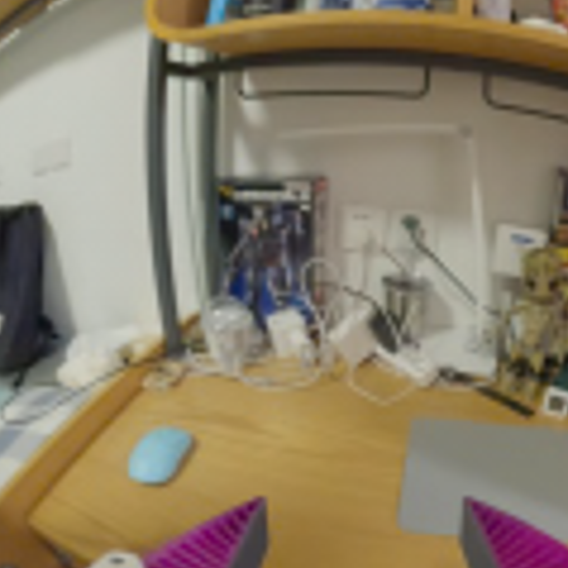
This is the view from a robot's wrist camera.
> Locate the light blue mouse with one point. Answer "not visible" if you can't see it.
(159, 455)
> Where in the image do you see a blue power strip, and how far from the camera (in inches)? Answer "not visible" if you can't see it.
not visible
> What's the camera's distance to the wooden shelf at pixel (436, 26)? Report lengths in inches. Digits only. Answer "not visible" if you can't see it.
15.4
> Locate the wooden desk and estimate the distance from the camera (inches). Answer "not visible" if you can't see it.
(303, 527), 15.5 in
